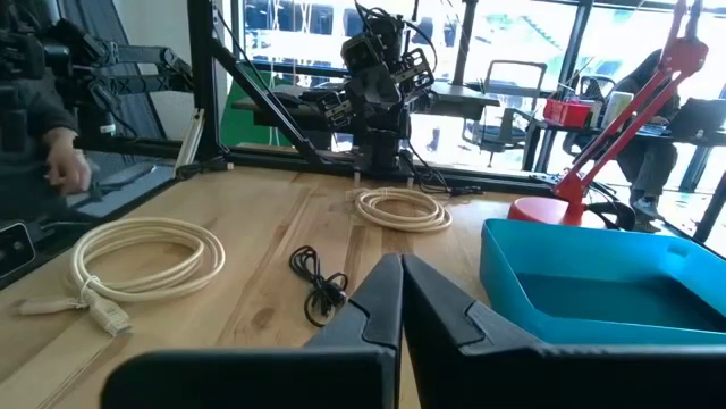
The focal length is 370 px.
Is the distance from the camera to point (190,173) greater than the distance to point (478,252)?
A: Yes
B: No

A

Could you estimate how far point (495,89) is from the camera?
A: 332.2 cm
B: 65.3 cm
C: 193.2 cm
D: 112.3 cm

A

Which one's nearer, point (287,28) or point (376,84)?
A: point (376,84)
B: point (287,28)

A

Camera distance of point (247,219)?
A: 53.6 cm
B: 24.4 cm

A

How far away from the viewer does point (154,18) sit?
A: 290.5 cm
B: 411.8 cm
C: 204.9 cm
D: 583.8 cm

A

